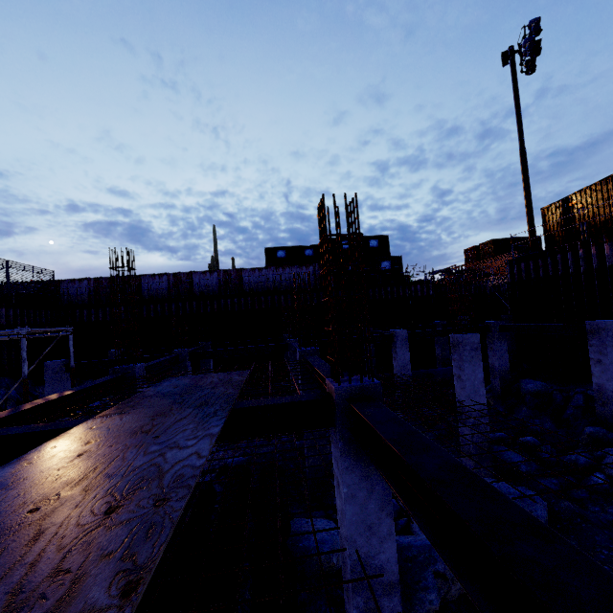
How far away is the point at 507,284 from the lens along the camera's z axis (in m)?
30.2

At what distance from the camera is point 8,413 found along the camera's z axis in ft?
14.8

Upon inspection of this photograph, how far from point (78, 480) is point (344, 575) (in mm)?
3784

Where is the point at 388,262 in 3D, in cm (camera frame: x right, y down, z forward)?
(726, -387, 2719)

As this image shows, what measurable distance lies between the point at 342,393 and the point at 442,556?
215 centimetres

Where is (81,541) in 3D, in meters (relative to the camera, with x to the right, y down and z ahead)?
(-1.08, 1.14, 1.48)

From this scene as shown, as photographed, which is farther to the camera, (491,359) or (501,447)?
(491,359)

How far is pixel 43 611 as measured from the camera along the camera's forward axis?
112cm

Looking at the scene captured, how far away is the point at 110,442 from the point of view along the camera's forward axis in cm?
282

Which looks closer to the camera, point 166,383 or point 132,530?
point 132,530

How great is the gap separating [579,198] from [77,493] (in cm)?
1978

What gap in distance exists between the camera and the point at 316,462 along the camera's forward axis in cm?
866

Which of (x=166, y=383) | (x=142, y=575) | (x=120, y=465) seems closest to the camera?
(x=142, y=575)

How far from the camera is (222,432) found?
389 centimetres

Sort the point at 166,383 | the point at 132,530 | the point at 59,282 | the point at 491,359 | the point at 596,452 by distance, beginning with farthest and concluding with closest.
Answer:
the point at 59,282, the point at 491,359, the point at 596,452, the point at 166,383, the point at 132,530

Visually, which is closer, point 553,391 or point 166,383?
point 166,383

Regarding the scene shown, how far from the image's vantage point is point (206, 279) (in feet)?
76.2

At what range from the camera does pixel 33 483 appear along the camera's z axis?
2.13 meters

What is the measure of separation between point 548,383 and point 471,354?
26.1ft

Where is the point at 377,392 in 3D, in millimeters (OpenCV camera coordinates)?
(900, 1081, 3865)

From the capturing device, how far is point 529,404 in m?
13.3

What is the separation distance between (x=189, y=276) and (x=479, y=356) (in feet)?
72.3

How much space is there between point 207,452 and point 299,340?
661cm
